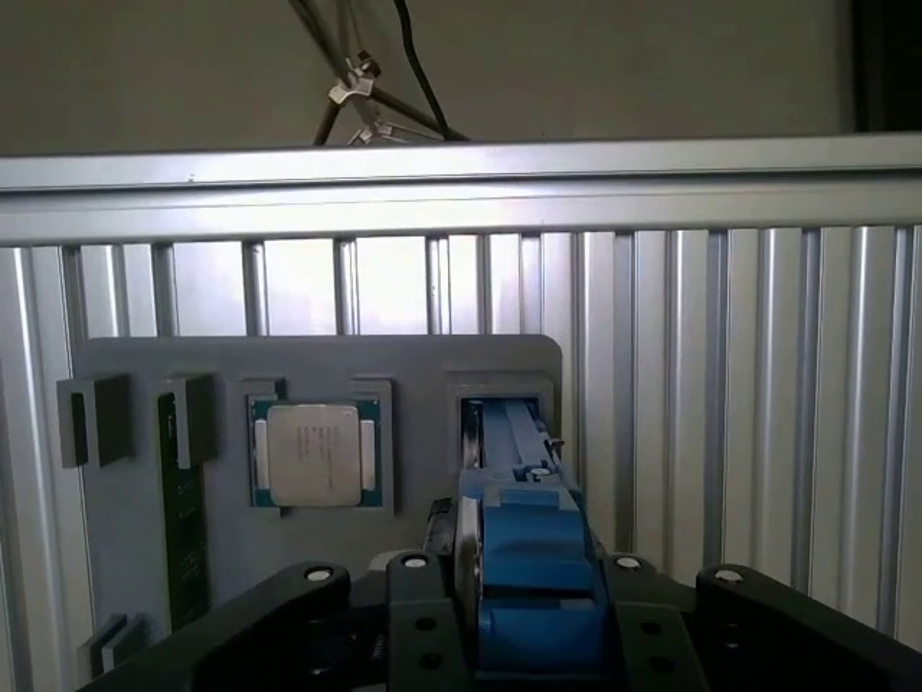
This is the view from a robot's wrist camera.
Can the hand, opened 0.72 inches, get around the square silver chip? No.
